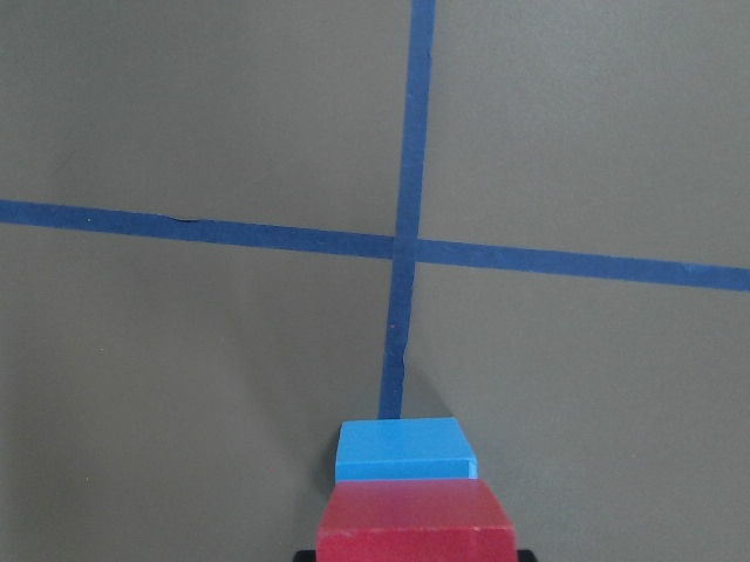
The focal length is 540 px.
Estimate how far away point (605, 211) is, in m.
0.235
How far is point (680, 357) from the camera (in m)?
0.239
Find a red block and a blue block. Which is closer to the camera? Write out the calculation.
Red block: pixel (416, 521), depth ~ 14.7 cm
Blue block: pixel (403, 452), depth ~ 19.7 cm
Depths: 14.7 < 19.7
Answer: red block
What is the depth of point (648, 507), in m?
0.242
